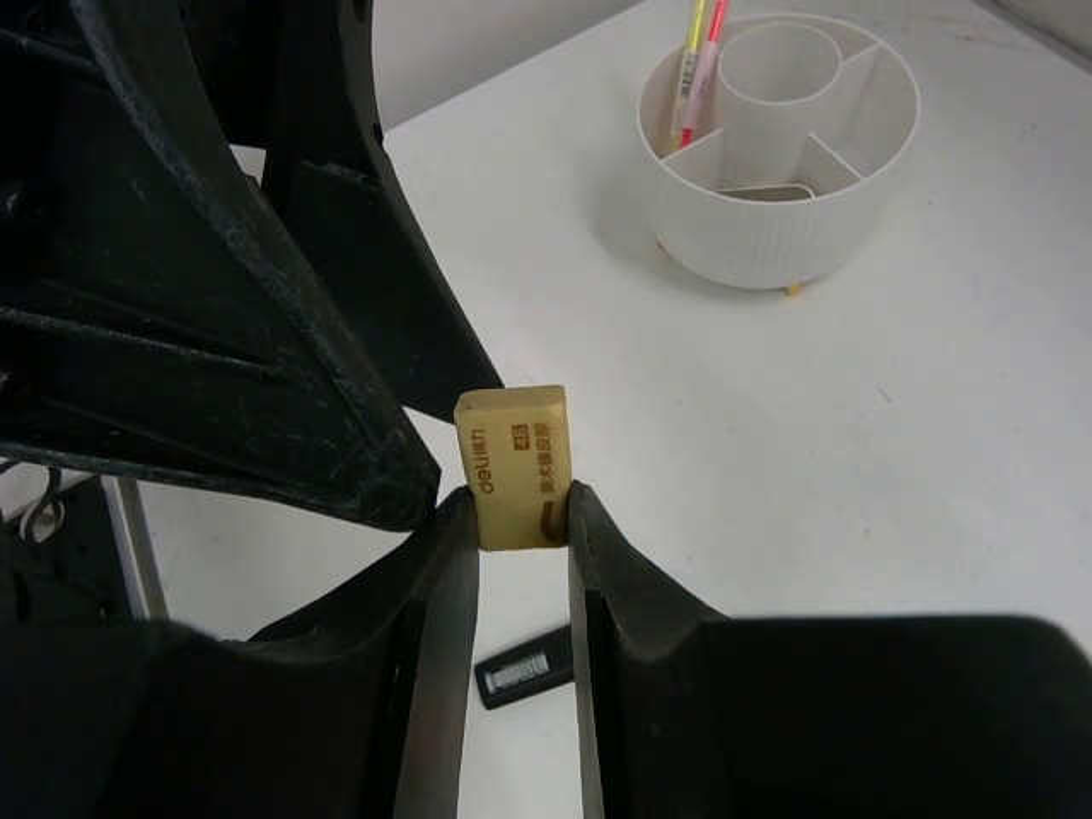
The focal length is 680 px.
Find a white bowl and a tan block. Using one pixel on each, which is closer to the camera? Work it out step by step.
White bowl: at (772, 243), depth ≈ 36.0 cm
Tan block: at (512, 444), depth ≈ 13.4 cm
Depths: 13.4 < 36.0
Closer to the camera: tan block
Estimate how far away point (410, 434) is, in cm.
12.1
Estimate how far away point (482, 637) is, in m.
0.36
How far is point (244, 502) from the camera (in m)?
0.42
